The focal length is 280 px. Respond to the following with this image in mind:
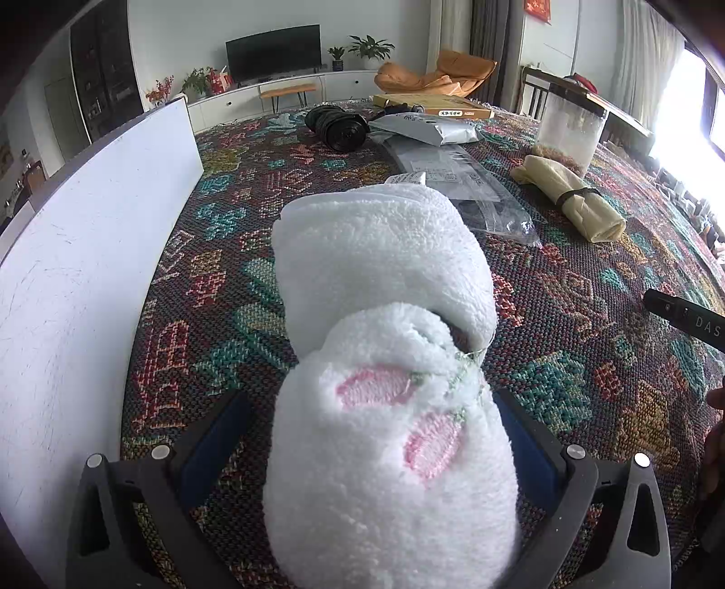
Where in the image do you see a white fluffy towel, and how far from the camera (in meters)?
(380,258), 0.085 meters

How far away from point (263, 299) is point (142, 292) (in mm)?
92

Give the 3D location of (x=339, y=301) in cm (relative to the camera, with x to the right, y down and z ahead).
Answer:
(-0.8, -0.3, 8.5)

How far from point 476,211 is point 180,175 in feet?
0.848

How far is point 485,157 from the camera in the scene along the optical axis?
0.262m

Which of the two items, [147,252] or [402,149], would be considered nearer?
[147,252]

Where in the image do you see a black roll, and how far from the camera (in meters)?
[337, 127], 0.235 meters

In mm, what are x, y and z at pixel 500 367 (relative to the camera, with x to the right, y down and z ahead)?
(63, 26, 120)

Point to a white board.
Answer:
(91,271)

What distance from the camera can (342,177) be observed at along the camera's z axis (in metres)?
0.222

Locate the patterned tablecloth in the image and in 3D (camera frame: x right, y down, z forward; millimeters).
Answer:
(566, 344), at (111, 18, 126)

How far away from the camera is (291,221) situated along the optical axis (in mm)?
98

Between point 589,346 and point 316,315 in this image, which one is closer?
point 316,315

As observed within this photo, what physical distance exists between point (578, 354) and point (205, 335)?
203mm

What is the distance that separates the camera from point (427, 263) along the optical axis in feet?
0.277

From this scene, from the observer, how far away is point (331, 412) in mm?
61

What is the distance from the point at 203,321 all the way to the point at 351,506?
0.127 metres

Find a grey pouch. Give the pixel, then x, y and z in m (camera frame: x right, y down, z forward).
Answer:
[426, 127], at (0.058, -0.179, 0.224)

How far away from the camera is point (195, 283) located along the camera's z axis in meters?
0.151

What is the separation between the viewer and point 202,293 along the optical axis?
14.5cm

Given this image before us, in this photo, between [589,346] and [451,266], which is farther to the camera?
[589,346]

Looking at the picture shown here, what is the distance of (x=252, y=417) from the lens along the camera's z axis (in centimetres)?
10.6
